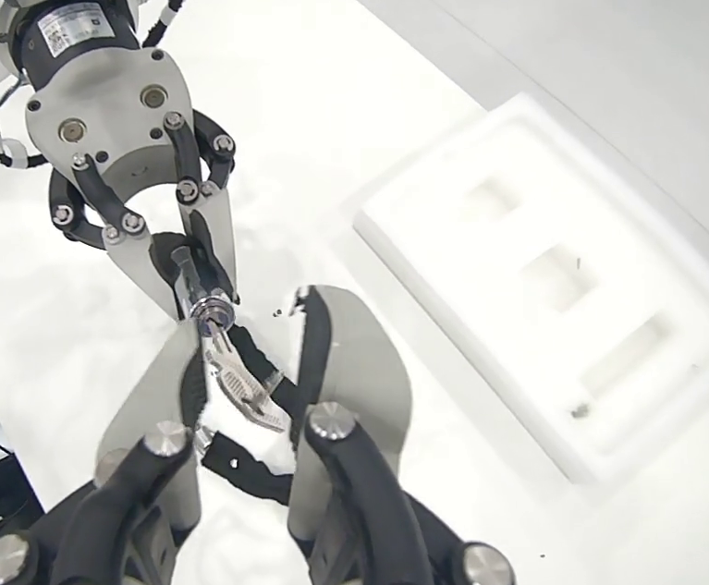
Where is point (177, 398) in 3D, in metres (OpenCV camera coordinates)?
(-0.039, 0.024, 0.092)

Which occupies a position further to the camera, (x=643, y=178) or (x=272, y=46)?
(x=643, y=178)

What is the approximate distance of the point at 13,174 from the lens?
0.453 metres

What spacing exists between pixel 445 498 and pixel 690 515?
0.210 metres

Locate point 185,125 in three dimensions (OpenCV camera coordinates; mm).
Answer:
(-75, -75, 190)

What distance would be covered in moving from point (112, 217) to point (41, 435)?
1.063 ft

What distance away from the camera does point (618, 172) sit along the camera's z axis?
4.010 ft

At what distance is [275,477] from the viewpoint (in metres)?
0.375

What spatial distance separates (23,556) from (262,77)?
1.787 feet

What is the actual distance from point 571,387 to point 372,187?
26.1 cm

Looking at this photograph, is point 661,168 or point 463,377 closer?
point 463,377

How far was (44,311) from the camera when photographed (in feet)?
1.334

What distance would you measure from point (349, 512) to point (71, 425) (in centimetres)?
41.7

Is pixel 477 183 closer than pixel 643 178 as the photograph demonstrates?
Yes

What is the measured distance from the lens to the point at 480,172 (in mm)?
457

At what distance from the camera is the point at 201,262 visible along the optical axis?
19.3 cm

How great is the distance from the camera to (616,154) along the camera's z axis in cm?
123.9

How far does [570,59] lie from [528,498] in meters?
1.303

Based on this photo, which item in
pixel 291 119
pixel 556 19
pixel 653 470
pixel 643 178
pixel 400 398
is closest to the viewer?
pixel 400 398

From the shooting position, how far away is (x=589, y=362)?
0.411 metres

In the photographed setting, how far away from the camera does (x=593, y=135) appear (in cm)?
125.3

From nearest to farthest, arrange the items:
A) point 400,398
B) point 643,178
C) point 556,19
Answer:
point 400,398 → point 643,178 → point 556,19

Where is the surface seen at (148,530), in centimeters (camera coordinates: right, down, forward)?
(-3.5, 4.1, 6.8)
